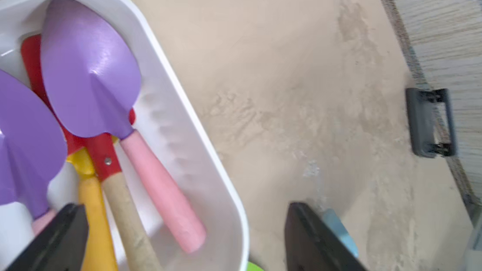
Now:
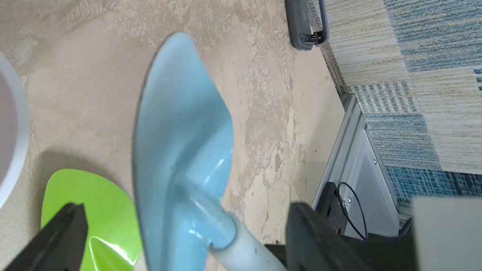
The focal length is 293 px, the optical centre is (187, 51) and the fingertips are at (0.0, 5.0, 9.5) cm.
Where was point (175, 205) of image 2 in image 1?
out of view
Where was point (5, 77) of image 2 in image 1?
[236, 206]
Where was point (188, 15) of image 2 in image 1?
[320, 129]
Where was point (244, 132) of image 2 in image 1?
[365, 241]
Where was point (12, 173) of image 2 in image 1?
out of view
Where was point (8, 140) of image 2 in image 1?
[231, 247]
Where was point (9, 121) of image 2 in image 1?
[233, 237]
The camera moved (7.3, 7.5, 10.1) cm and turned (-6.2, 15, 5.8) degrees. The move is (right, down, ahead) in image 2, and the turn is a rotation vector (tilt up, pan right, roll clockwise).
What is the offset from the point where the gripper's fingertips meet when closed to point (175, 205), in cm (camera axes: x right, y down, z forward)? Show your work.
Same point in image 1: out of view, so can't triangulate
Estimated depth ~ 10.8 cm
Right of the camera ~ -0.5 cm
Down from the camera ~ 5.3 cm
From the fingertips = (right, down, depth) - fingertips = (-0.5, 5.3, 10.8) - (0.0, 5.0, 9.5) = (-0.5, 0.3, 1.3) cm
Between the fingers? maybe
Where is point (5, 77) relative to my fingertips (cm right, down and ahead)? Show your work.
Same point in image 1: (236, 206)
Lens distortion: small
With the camera's turn undone = (236, 206) rotated by (6.2, -15, -5.8) degrees = (171, 164)
Parallax in x = 171 - 5 = 166 px
Pixels from centre = 171 - 187 = -16 px
Depth = (focal length * move right - pixels from centre * move ahead) / parallax = (293 * 7.3 - (-16) * 10.1) / 166 = (2138.9 - (-161.6)) / 166 = 2300.5 / 166 = 13.9 cm
Right of the camera = (x - centre x) * depth / focal length = (5 - 187) * 13.9 / 293 = -8.6 cm
Down from the camera = (y - centre y) * depth / focal length = (77 - 51) * 13.9 / 293 = 1.2 cm
From the fingertips = (right, down, depth) - fingertips = (-8.6, 1.2, 13.9) - (0.0, 5.0, 9.5) = (-8.6, -3.8, 4.4) cm
Between the fingers? no
